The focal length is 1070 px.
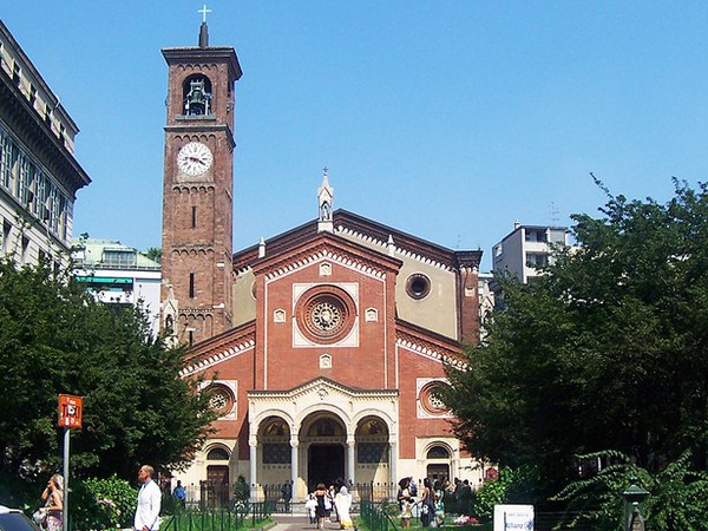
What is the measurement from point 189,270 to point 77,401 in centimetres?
4611

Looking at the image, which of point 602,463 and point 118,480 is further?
point 602,463

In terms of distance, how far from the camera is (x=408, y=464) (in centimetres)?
5725

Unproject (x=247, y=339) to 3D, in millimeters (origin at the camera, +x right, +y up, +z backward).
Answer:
(-5947, -4107, -59469)

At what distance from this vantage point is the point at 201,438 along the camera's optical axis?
4584 cm

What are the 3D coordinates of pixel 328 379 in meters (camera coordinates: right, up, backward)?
(-1.35, -6.04, -56.69)

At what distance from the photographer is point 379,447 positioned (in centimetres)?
5784

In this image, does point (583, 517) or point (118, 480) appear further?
point (118, 480)

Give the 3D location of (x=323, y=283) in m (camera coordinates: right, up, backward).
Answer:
(-1.69, -1.02, -59.81)

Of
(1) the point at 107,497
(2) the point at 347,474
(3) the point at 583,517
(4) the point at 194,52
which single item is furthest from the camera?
(4) the point at 194,52

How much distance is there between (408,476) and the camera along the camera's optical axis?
187ft

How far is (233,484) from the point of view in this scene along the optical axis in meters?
57.3

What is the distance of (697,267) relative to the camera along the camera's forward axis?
25000 mm

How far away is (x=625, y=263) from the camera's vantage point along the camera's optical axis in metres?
26.3

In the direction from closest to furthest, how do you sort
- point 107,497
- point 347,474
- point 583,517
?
1. point 583,517
2. point 107,497
3. point 347,474

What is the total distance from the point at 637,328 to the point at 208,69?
4867 centimetres

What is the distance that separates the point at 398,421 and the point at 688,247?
33642 mm

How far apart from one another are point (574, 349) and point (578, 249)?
3.90 meters

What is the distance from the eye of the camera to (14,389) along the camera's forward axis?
2314 cm

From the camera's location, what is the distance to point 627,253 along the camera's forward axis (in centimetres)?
2609

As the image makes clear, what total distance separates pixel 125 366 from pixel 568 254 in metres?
14.2

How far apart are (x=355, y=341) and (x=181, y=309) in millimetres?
11953

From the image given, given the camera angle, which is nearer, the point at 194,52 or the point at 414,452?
the point at 414,452
